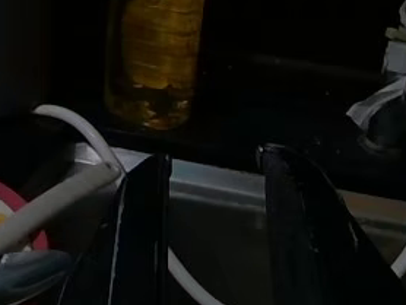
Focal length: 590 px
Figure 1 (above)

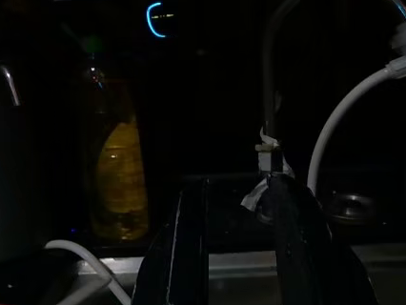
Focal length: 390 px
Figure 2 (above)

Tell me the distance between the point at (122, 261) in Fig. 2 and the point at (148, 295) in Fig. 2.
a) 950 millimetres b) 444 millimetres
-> b
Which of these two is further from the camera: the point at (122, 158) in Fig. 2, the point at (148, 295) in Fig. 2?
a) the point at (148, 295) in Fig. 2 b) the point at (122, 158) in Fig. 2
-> b
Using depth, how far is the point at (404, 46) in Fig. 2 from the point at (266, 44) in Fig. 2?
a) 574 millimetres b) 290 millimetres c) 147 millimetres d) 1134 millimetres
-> c
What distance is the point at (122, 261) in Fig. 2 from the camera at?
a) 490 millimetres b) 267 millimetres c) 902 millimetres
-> a
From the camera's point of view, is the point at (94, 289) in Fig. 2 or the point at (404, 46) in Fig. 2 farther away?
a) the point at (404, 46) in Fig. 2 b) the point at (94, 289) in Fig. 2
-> b
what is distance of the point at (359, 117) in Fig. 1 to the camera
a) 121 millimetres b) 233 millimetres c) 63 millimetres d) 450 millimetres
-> d
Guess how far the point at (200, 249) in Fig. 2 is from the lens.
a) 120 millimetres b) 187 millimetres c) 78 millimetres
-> c
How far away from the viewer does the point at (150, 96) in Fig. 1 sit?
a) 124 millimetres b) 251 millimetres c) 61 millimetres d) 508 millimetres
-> d
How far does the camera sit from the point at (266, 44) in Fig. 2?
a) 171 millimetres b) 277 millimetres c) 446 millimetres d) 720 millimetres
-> c
